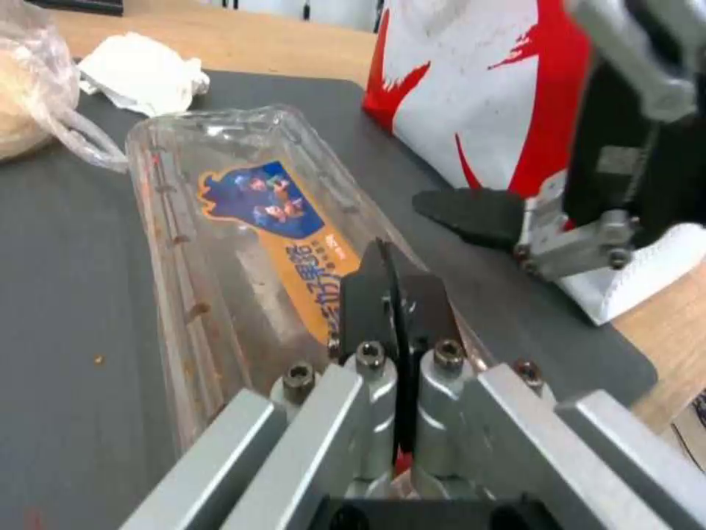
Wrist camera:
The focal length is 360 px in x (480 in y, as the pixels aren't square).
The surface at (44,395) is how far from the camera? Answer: The surface at (44,395) sits about 127 mm away.
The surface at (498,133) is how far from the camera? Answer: The surface at (498,133) sits about 240 mm away.
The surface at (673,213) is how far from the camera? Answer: The surface at (673,213) sits about 127 mm away.
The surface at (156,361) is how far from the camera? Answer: The surface at (156,361) sits about 145 mm away.
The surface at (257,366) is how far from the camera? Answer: The surface at (257,366) sits about 158 mm away.
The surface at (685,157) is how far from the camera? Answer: The surface at (685,157) sits about 114 mm away.
